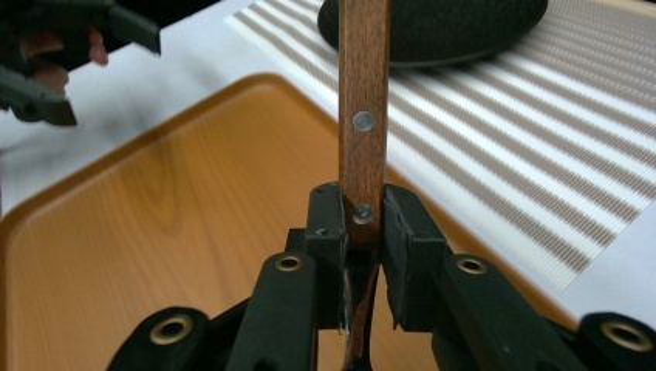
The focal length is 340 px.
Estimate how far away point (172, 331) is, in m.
0.06
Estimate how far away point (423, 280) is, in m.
0.07
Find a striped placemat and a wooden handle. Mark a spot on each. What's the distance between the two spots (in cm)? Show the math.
Striped placemat: at (522, 139), depth ≈ 23.4 cm
Wooden handle: at (372, 74), depth ≈ 8.4 cm
Offset across the image ≈ 12.5 cm
Depth offset = 23.4 - 8.4 = 15.0 cm
Distance = √(offset across the image² + depth offset²) = √(12.5² + 15.0²) = 19.5 cm
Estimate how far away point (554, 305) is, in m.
0.16
